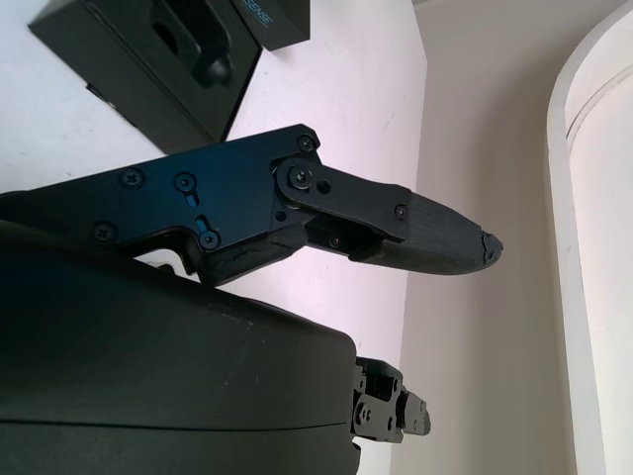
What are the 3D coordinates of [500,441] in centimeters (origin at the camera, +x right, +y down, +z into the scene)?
(25.0, 28.9, 54.8)

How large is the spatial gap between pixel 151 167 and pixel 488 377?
62.5 centimetres

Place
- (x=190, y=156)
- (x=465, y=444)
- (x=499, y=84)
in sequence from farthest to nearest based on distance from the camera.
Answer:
(x=499, y=84)
(x=465, y=444)
(x=190, y=156)

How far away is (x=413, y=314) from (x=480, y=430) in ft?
0.646

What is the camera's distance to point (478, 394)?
58.2cm

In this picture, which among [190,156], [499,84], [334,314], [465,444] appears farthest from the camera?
[499,84]

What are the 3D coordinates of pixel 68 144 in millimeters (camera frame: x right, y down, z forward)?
(-114, -41, 171)

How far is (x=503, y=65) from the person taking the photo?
80.3cm

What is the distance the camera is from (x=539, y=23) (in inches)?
32.07

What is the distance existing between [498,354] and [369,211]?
23.08 inches

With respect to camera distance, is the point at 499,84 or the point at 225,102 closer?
the point at 225,102

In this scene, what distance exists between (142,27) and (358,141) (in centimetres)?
33.9

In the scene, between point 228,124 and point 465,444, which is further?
point 465,444

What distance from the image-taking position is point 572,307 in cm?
50.6

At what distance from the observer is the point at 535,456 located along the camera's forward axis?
526 millimetres

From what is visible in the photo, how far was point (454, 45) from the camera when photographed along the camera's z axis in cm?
87.8

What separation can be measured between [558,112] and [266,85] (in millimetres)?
562

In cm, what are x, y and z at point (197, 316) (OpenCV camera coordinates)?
(-2.0, 1.2, 6.1)

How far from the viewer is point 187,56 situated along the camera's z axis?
7.20 inches

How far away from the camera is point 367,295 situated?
0.490 m

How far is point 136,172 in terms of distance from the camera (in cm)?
7.4

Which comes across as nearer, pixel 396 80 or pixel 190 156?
pixel 190 156

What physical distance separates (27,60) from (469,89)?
0.814 meters
